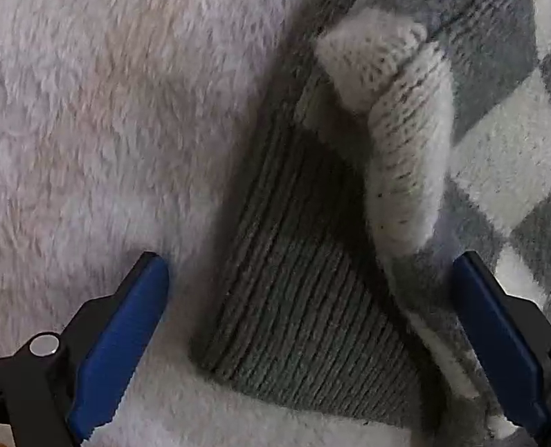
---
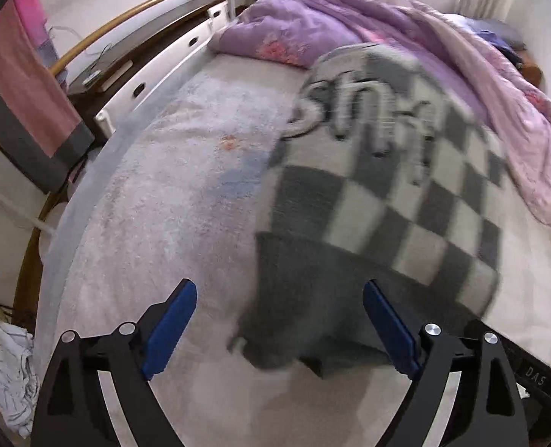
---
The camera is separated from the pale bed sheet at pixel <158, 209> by 27 cm.
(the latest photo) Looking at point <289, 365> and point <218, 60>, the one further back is point <218, 60>.
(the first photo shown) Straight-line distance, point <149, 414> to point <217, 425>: 3 cm.
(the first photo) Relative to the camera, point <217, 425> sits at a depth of 16 cm.
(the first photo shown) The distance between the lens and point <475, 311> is 12 cm.
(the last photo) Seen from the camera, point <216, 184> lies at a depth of 28 cm.
